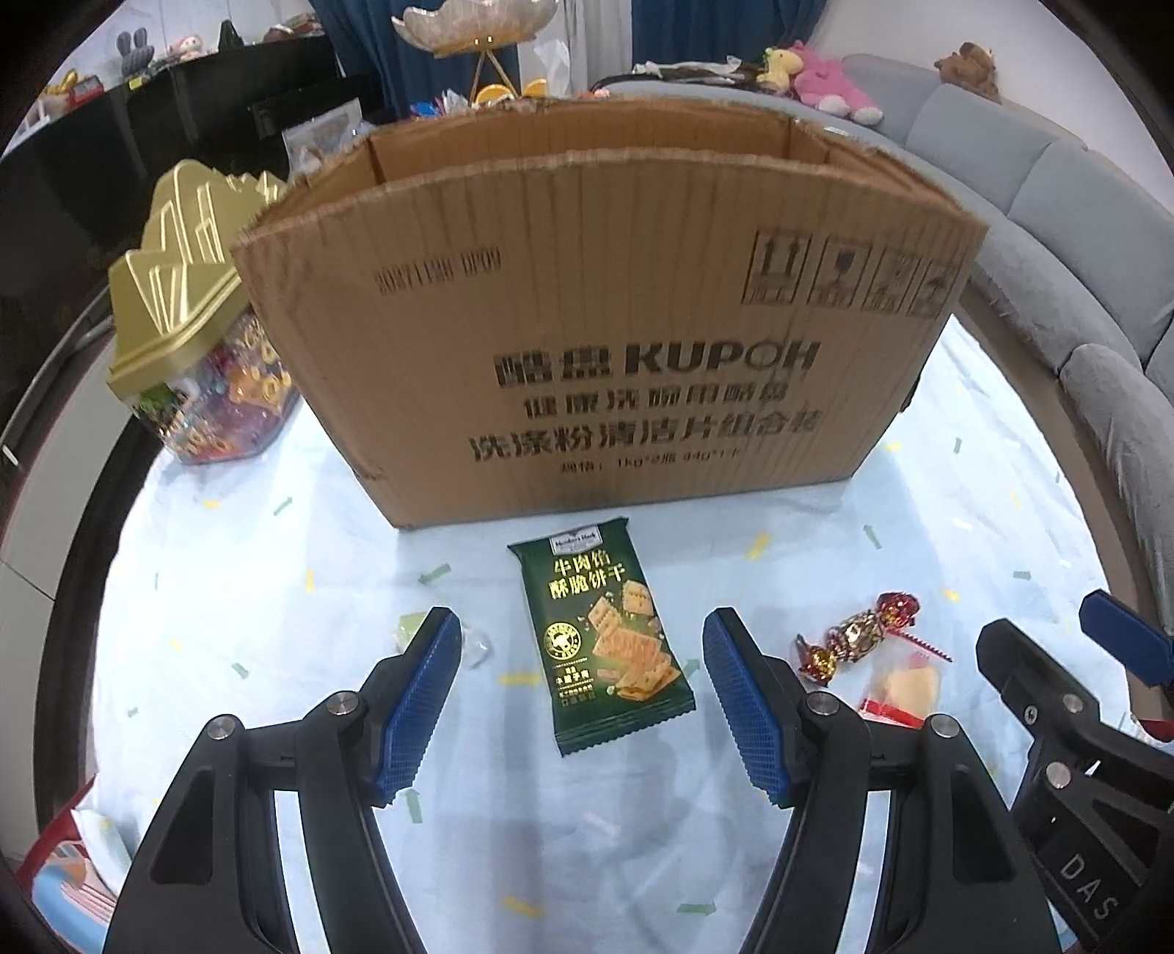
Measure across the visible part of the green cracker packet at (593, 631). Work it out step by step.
Real size ≈ 4.7 cm
Edge pixels: (538, 650), (656, 610)
Apparent size = √((656 − 538)² + (650 − 610)²) = 125 px
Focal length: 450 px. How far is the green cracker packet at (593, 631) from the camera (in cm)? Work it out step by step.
Distance from the camera = focal length × real size ÷ apparent size = 450 × 4.7 ÷ 125 = 16.9 cm
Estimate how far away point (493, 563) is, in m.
0.192
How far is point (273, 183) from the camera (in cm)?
21.7
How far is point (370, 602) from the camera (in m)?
0.184
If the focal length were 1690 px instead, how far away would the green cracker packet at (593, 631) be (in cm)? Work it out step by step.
Distance from the camera = focal length × real size ÷ apparent size = 1690 × 4.7 ÷ 125 = 63.5 cm
